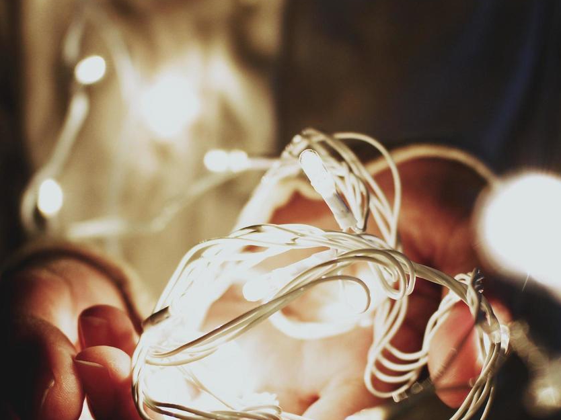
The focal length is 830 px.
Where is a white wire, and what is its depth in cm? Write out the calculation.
Location: (333, 269)
Edges: (144, 328), (476, 281)
Apparent size = √((476 - 144)² + (328 - 281)²) = 335 px
True size ≈ 11.0 cm
Depth = focal length × true size / apparent size = 830 × 11.0 / 335 = 27.3 cm
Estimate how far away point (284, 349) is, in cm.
32.7
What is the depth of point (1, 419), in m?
0.29
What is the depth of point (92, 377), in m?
0.27
